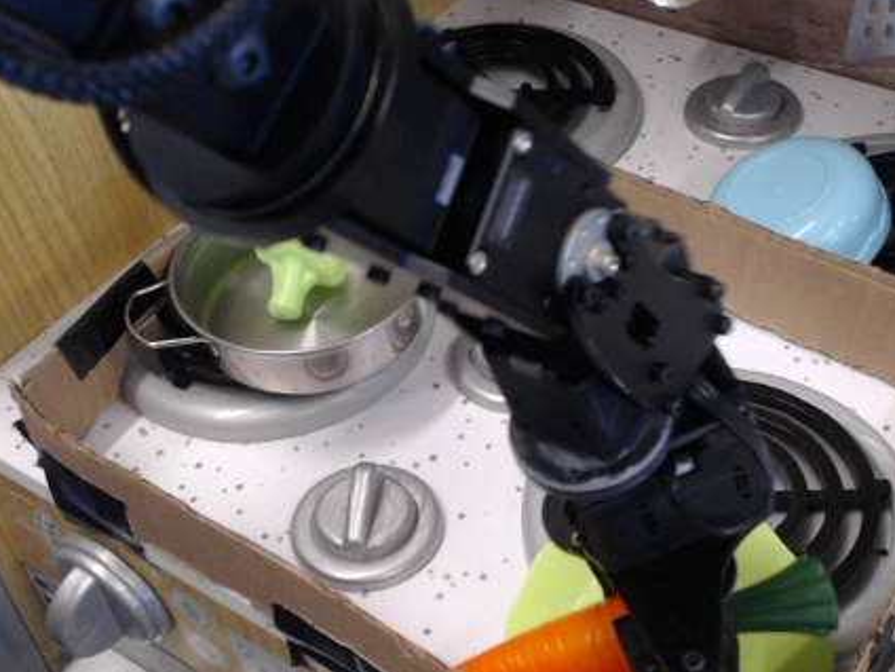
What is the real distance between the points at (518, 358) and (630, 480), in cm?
4.0
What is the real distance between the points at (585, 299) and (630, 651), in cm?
12.4
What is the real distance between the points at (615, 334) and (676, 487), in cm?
6.5
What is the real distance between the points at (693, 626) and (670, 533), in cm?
2.3
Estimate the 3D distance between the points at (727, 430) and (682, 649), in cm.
5.6
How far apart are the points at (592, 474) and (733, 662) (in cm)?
8.1
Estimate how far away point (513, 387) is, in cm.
28.4
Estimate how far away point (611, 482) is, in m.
0.288
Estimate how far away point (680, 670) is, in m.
0.304
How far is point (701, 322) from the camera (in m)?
0.281
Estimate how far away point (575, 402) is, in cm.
27.2
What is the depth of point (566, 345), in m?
0.271
